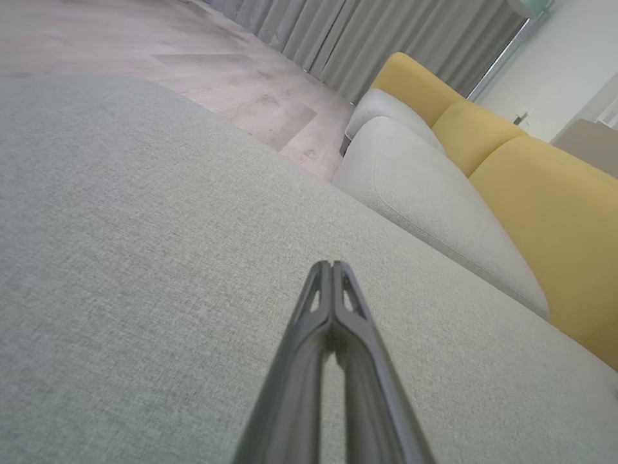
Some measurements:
**Let me check the distance from the spot at <169, 176> to the spot at <0, 359>. (in cm)**
16.9 centimeters

**Give the 3D distance separating the spot at <150, 421> and the spot at <185, 66>. (in cm)**
179.4 centimeters

**Estimate how far from the lens the spot at <0, 359> is. (in cm)**
13.0 centimeters

